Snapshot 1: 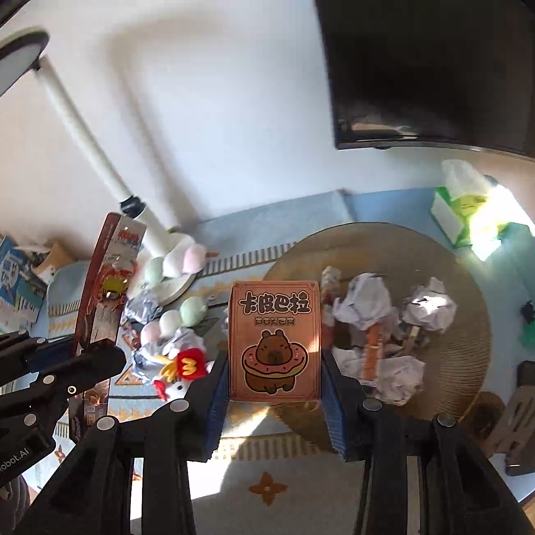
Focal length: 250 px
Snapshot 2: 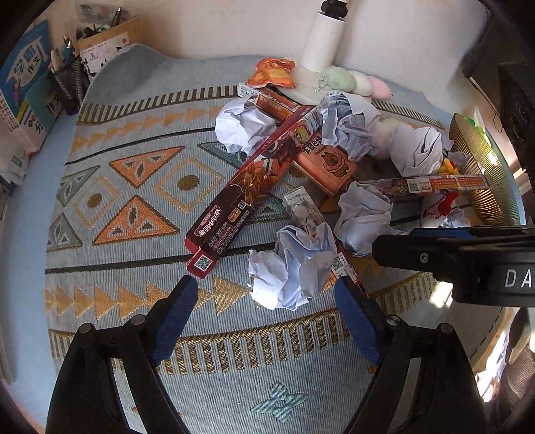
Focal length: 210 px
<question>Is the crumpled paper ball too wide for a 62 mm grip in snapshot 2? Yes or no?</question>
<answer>no</answer>
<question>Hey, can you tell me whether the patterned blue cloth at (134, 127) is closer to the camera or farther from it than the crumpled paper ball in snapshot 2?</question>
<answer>farther</answer>
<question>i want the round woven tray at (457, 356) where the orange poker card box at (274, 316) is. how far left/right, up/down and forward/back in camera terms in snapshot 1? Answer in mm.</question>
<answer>left: 206, up: 61 and back: 113</answer>
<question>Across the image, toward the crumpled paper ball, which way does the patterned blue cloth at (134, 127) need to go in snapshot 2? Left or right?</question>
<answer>right</answer>
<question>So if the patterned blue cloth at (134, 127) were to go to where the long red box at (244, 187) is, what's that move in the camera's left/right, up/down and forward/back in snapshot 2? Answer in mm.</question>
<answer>right: 137, down: 85 and back: 42</answer>
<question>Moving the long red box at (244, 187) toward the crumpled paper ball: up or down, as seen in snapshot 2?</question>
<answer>down</answer>
